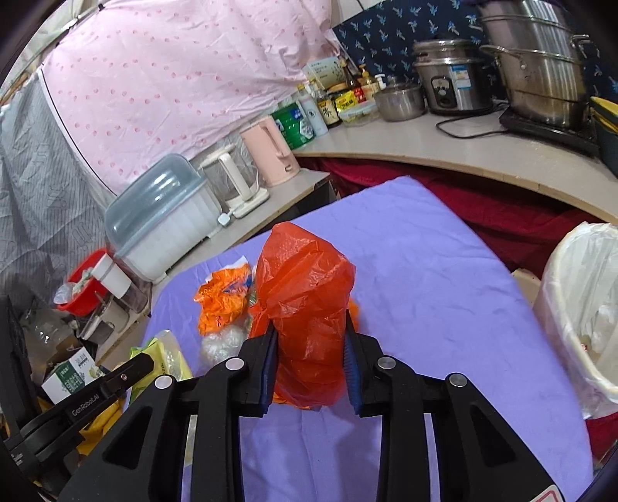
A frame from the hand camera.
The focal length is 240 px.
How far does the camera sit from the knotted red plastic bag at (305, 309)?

98 millimeters

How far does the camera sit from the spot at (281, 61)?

803 millimeters

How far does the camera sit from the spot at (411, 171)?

555 millimeters

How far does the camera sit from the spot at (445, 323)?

225 millimeters

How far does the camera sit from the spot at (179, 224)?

654 millimeters

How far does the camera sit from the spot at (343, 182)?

766 millimeters

